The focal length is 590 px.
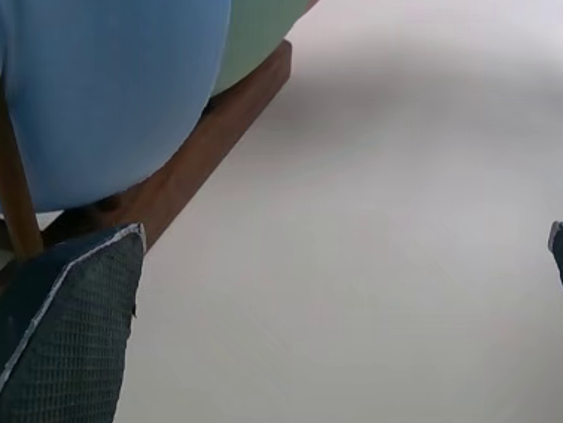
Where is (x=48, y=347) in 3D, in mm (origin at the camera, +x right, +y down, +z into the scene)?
(-26, 15, 67)

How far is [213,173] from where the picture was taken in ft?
0.90

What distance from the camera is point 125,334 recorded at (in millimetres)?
94

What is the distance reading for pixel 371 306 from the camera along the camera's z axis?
0.21 meters

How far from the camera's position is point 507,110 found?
33.6cm

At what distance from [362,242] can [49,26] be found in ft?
0.50

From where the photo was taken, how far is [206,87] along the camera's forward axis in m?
0.17

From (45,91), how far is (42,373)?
91 millimetres

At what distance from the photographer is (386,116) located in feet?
1.06

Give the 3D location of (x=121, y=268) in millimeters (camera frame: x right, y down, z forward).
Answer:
(-25, 9, 92)

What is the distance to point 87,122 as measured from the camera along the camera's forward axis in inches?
5.80

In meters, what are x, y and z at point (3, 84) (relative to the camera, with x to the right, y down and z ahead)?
(-0.065, -0.030, 0.137)

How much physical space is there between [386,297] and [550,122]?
179 mm

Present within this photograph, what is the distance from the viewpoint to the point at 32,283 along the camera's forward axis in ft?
0.24

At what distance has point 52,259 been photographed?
0.257 ft
